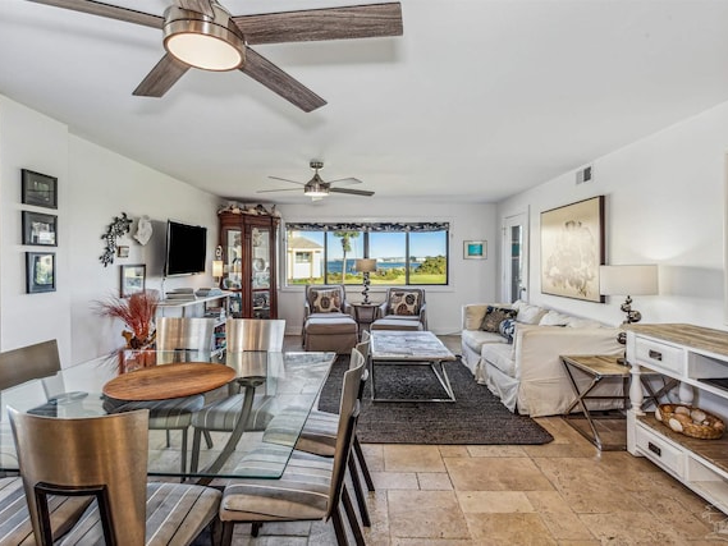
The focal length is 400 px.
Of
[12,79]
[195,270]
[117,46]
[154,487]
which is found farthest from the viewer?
[195,270]

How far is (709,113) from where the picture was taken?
276 centimetres

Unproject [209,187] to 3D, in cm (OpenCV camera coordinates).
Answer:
(-220, -122, 574)

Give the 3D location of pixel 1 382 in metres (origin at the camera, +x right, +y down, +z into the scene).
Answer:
(-1.89, 0.57, 2.11)

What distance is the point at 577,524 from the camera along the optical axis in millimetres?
2039

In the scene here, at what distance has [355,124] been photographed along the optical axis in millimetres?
3119

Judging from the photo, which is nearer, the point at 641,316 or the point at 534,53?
the point at 534,53

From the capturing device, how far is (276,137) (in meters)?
3.42

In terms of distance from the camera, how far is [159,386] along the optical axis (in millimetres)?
2005

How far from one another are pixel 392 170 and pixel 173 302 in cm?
288

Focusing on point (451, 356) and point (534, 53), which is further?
point (451, 356)

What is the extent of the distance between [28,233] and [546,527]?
368 cm

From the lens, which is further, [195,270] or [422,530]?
[195,270]

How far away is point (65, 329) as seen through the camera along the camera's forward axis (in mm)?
3189

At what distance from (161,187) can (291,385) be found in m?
3.65

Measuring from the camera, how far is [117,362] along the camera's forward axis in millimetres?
2715

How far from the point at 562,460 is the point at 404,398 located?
1.52 metres

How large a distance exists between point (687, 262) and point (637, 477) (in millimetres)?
1560

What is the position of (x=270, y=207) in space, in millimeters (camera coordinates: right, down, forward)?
(-1636, -1142, 7061)

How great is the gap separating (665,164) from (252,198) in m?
5.63

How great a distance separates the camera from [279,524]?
6.77 feet

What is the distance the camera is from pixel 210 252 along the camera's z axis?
6.33 meters

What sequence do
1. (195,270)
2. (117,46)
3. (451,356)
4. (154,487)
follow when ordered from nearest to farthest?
(154,487), (117,46), (451,356), (195,270)
